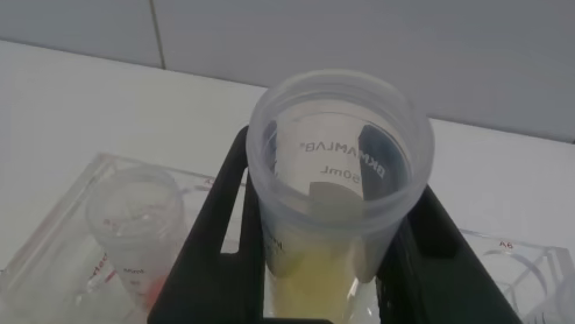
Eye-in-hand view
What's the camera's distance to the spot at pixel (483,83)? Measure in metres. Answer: 0.321 m, roughly.
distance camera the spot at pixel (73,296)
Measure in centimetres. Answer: About 22.7 cm.
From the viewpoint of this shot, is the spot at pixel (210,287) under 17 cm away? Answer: Yes.
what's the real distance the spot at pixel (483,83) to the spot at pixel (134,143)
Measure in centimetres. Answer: ~30.2 cm
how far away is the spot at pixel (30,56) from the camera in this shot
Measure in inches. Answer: Its depth is about 15.8 in.
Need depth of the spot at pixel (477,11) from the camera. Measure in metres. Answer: 0.282 m, roughly.
